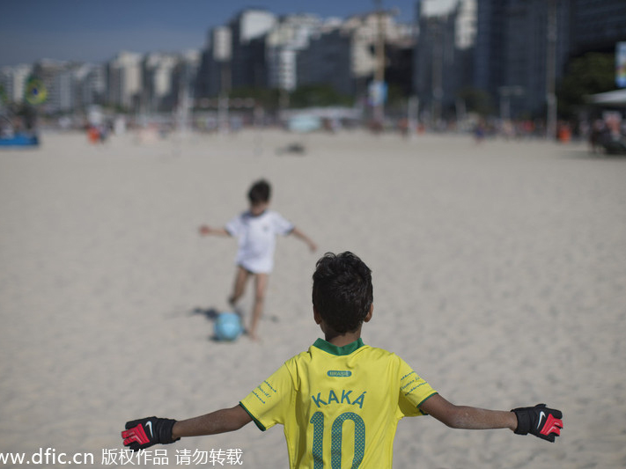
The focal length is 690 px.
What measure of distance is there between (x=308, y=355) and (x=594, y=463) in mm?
2652

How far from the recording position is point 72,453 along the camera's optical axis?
4062 mm

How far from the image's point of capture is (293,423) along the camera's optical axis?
2.08 m

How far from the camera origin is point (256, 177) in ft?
69.3

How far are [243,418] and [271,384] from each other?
0.13 m

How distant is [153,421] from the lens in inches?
79.1

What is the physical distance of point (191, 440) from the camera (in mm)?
4315

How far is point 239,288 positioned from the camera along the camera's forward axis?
20.2 feet

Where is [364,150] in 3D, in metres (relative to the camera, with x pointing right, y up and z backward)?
(2.90, 4.72, -38.43)

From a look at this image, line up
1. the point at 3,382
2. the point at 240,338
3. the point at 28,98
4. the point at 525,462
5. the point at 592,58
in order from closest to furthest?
the point at 525,462 < the point at 3,382 < the point at 240,338 < the point at 28,98 < the point at 592,58

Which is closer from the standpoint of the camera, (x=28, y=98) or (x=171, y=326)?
(x=171, y=326)

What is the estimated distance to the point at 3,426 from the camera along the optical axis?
4.38m

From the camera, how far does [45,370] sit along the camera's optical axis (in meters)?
5.41

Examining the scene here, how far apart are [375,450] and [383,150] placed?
36.9m

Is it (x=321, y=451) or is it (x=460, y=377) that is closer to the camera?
(x=321, y=451)

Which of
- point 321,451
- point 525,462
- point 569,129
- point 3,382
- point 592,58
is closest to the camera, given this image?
point 321,451

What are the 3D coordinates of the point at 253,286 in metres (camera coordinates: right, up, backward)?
(-0.71, -0.62, -8.24)

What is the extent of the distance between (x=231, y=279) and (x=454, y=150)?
31993 mm

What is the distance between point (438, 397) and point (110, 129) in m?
67.1

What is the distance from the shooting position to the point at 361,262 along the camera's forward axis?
2.01 metres

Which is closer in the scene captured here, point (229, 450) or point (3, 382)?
point (229, 450)

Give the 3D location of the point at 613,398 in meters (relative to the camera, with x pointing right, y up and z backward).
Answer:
(2.09, -1.14, -4.78)

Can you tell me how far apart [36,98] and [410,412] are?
33.7 meters
